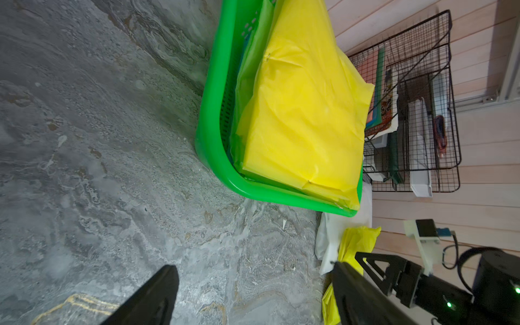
Aligning the claw with the folded yellow raincoat at <304, 118> in the tool frame takes 6.4 cm to the right and 3.0 cm up.
In the gripper's forward direction, the gap from the tips to the folded yellow raincoat at <304, 118> measures 18.0 cm.
The vertical component of the green basket at <214, 157>'s offset from the gripper axis, in the wrist image, is 2.6 cm up.
To center on the green basket at <214, 157>, the arm must translate left.
Along the tool axis, the green basket at <214, 157> sits beyond the tool tip by 7.3 cm.
